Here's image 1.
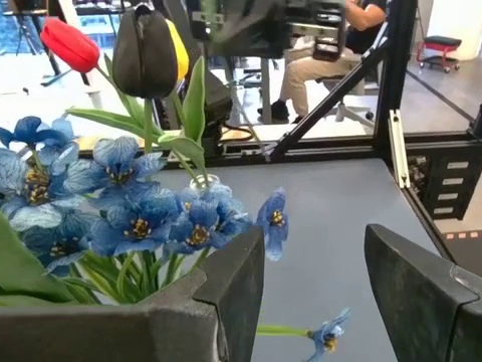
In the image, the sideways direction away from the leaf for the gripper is right.
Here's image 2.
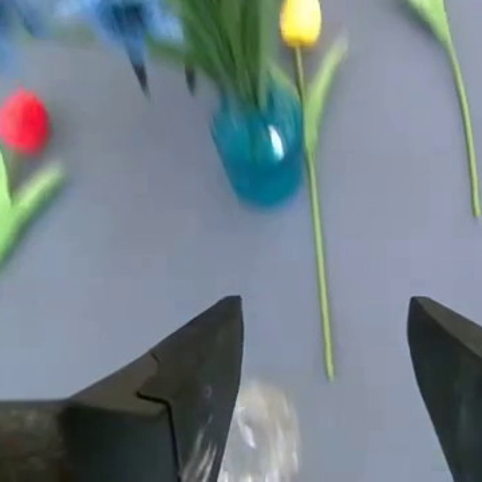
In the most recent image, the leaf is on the right.
